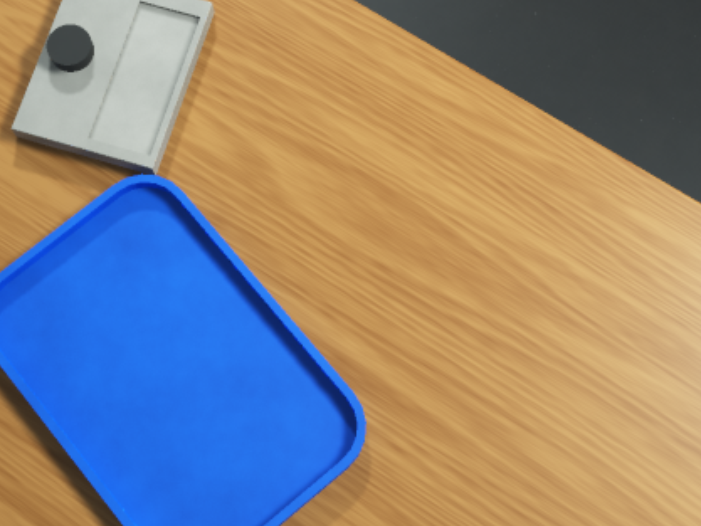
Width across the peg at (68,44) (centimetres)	3.7 cm
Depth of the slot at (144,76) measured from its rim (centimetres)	0.4 cm
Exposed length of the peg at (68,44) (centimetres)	1.3 cm
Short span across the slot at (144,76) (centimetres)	5.3 cm
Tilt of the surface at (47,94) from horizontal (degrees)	0°
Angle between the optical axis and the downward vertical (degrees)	15°
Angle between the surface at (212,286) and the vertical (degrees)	90°
